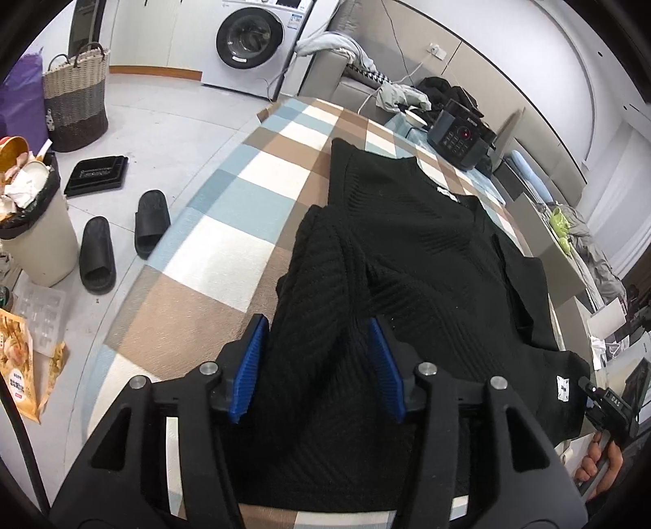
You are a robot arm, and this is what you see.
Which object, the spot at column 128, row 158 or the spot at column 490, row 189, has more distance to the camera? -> spot at column 490, row 189
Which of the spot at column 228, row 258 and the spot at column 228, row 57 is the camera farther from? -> spot at column 228, row 57
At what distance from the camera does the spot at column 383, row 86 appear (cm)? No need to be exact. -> 132
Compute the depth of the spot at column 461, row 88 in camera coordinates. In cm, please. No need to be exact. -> 172
